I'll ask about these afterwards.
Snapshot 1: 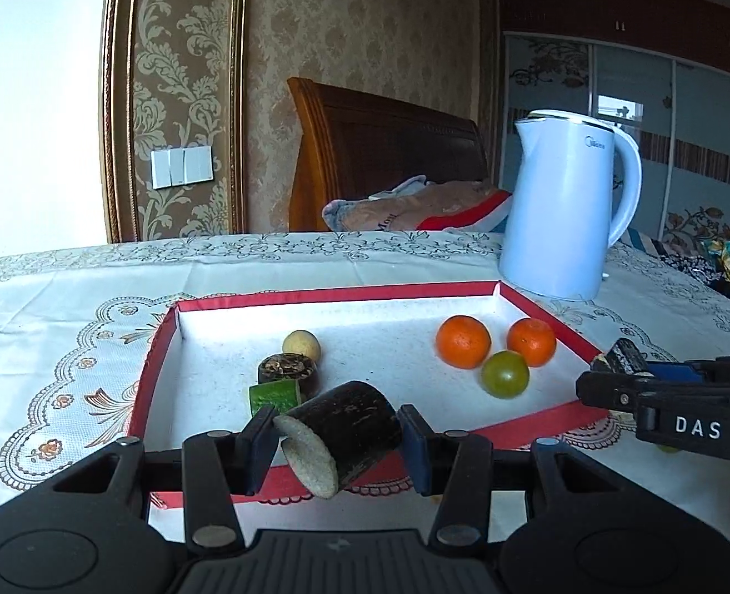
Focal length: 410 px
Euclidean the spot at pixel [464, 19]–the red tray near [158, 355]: 281.9 cm
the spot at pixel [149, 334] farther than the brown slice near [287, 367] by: 7.3 cm
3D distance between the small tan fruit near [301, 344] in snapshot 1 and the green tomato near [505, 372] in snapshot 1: 14.4 cm
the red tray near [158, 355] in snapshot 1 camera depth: 25.7 cm
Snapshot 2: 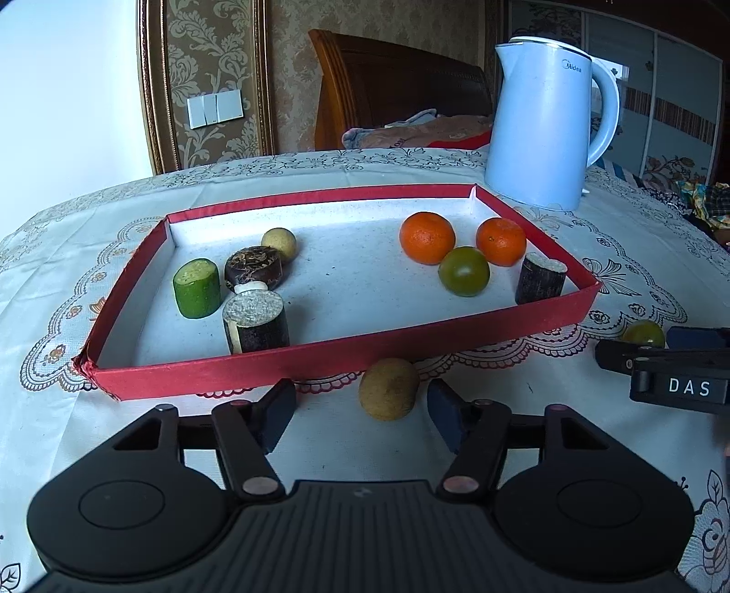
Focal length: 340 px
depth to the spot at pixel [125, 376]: 13.6 cm
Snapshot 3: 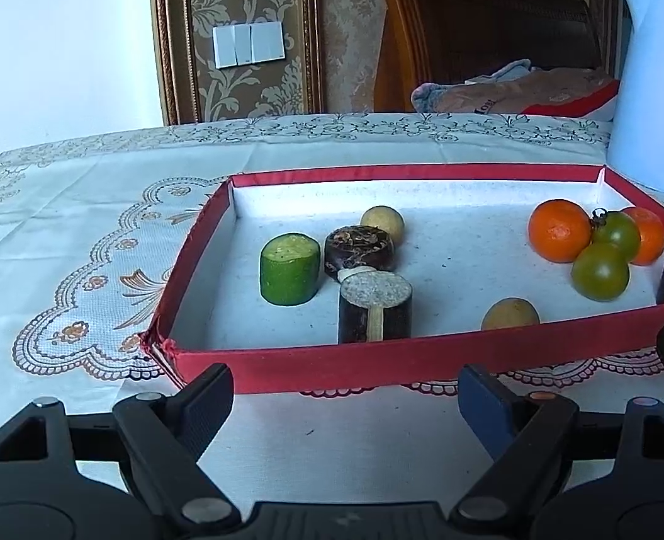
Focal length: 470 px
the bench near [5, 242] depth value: 34.4 cm
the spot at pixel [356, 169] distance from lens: 34.5 cm
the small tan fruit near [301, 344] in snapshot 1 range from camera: 29.5 cm
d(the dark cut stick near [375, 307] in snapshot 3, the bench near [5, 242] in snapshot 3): 34.2 cm
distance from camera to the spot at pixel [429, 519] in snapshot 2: 5.0 cm
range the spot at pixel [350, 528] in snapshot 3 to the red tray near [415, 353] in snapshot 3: 13.4 cm
